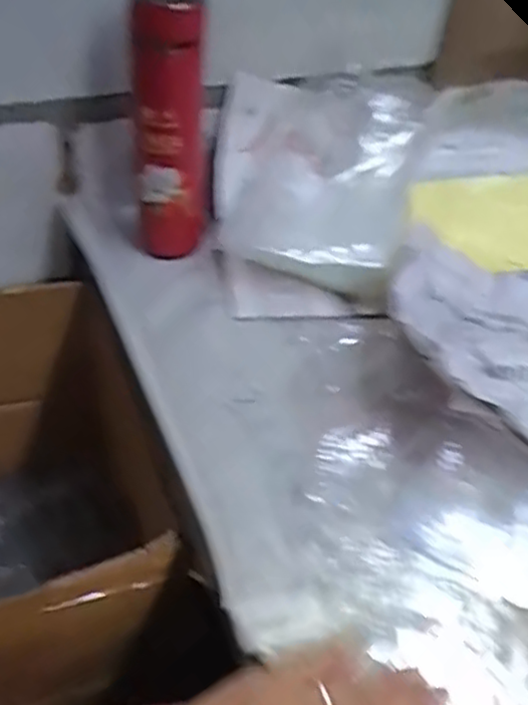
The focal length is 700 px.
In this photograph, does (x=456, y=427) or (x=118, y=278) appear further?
(x=118, y=278)

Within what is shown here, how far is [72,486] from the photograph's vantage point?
2.571 feet

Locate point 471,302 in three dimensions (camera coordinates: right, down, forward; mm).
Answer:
(190, -46, 654)

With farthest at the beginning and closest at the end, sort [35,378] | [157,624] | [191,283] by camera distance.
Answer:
[35,378]
[191,283]
[157,624]

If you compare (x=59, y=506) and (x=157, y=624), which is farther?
(x=59, y=506)

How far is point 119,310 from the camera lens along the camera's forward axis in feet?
2.085

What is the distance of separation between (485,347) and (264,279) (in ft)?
0.723

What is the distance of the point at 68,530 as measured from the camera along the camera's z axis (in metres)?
0.784

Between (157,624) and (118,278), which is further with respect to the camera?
(118,278)

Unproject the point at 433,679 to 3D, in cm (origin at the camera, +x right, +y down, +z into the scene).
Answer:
(9.6, 18.5, 39.6)

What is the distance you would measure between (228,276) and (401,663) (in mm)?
382

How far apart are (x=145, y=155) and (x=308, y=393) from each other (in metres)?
0.270

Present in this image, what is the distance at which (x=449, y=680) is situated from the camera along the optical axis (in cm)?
39.7

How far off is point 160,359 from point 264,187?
0.691 feet

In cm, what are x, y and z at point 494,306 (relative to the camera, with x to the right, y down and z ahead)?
(21.4, -4.2, 66.3)

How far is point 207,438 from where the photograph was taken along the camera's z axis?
526 millimetres

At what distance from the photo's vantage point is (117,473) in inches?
31.19

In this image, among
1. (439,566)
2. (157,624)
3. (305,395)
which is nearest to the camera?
(439,566)

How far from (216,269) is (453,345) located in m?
0.245

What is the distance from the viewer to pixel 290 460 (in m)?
0.509

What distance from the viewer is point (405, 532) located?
0.471 metres

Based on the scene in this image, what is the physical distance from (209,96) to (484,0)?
0.338 meters

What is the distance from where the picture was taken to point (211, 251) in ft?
2.298
